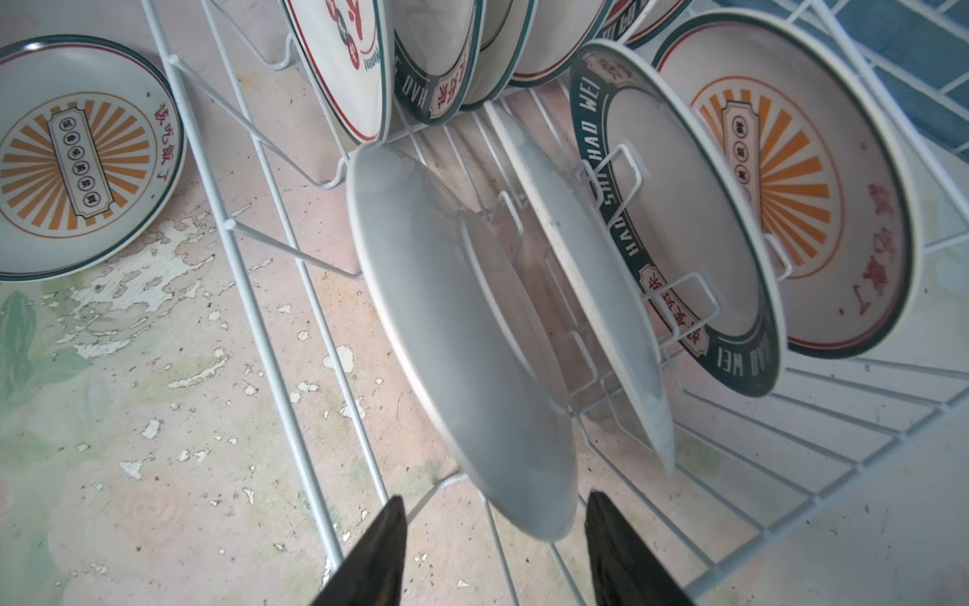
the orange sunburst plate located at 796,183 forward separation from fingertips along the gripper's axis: 0.108 m
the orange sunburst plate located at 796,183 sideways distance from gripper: 0.145 m to the right
